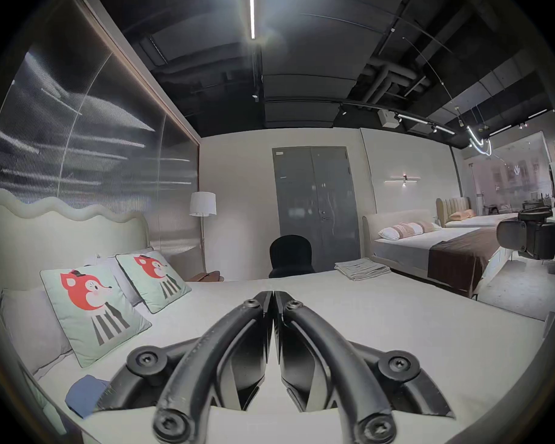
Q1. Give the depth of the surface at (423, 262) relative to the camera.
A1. around 4.8 ft

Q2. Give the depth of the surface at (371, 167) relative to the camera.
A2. around 9.7 ft

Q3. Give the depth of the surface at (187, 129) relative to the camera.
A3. around 7.5 ft

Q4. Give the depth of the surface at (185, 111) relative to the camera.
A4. around 9.5 ft

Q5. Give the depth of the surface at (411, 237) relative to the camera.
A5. around 7.4 ft

